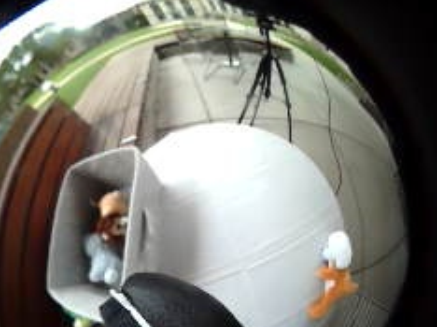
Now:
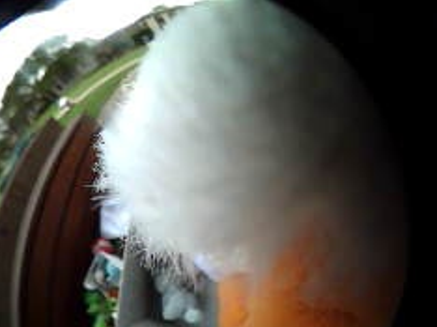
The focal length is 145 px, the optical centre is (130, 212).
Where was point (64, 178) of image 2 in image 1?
[34, 162]
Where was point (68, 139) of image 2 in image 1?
[39, 124]
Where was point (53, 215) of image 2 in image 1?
[23, 198]
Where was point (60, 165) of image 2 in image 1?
[30, 150]
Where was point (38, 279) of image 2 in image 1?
[10, 259]
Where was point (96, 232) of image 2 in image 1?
hidden
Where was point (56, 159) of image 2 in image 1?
[27, 145]
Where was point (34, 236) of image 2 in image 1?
[5, 218]
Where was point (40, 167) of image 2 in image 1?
[12, 153]
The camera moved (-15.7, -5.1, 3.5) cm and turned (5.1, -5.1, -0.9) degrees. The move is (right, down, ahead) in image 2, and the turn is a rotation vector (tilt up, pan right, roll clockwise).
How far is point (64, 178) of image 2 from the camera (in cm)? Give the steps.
Same point in image 1: (34, 162)
Lens distortion: too large to triangulate
Depth by eye ≈ 102.0 cm
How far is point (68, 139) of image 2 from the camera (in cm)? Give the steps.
Same point in image 1: (39, 124)
Lens distortion: too large to triangulate
Depth by eye ≈ 107.7 cm
